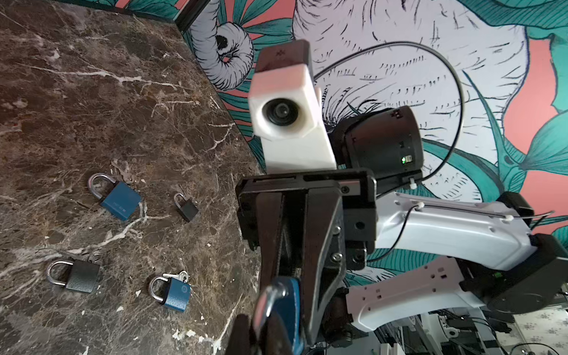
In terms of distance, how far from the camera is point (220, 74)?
0.762 metres

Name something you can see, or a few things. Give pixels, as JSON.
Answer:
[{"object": "ring", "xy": [184, 275]}]

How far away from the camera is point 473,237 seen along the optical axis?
0.302 meters

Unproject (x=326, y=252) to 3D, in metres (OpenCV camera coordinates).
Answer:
(0.023, 0.040, 0.147)

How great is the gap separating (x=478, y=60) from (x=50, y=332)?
82.1cm

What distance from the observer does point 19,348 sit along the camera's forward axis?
0.215m

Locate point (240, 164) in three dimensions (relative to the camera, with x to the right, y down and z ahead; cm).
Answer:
(-11.6, -3.1, 65.0)

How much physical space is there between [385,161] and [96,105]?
0.430m

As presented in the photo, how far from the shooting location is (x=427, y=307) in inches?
15.57

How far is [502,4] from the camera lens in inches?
21.25

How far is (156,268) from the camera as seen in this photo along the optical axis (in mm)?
358

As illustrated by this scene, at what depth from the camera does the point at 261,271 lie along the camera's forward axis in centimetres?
13.8

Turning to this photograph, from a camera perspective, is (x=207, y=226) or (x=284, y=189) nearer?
(x=284, y=189)

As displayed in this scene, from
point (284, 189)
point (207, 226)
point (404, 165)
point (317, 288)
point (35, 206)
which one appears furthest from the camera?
point (207, 226)

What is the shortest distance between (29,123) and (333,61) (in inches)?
24.22

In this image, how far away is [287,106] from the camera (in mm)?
140

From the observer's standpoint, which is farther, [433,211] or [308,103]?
[433,211]

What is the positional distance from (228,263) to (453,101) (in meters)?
0.592
